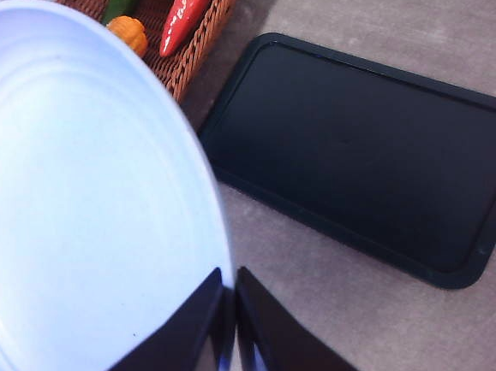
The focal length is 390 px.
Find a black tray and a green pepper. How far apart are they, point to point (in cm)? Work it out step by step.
Black tray: pixel (373, 152), depth ≈ 33.5 cm
Green pepper: pixel (114, 9), depth ≈ 43.4 cm
Gap across the image ≈ 30.4 cm
Depth gap = 43.4 − 33.5 = 9.9 cm
Distance = √(gap across the image² + depth gap²) = √(30.4² + 9.9²) = 32.0 cm
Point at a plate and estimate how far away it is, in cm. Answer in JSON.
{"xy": [87, 227], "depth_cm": 14.7}
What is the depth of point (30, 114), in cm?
15.5
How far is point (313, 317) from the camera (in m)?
0.31
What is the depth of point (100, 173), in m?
0.14
